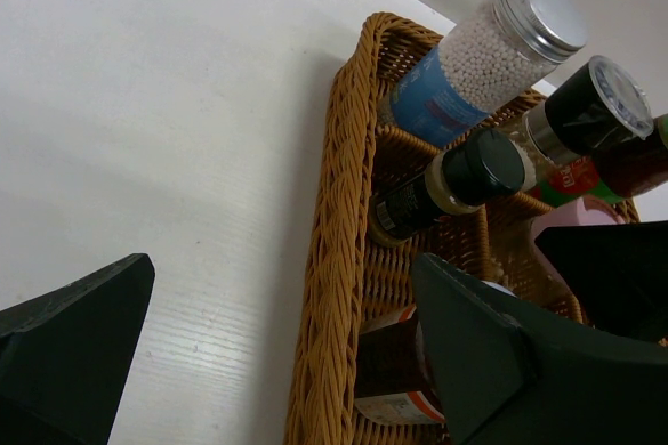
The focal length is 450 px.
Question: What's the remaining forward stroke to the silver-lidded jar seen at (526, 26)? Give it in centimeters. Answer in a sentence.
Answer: The fingertips would come level with the silver-lidded jar seen at (526, 26) after a forward move of 14.5 cm.

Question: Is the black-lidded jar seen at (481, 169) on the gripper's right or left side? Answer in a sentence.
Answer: For alignment with the black-lidded jar seen at (481, 169), the direction of travel is right.

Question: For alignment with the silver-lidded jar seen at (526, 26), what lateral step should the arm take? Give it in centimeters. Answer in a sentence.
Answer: Centering the tool tip on the silver-lidded jar seen at (526, 26) calls for a sideways translation of 12.9 cm right.

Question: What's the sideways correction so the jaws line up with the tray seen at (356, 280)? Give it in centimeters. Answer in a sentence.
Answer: The side offset from the fingertips to the tray works out to 3.8 cm right.

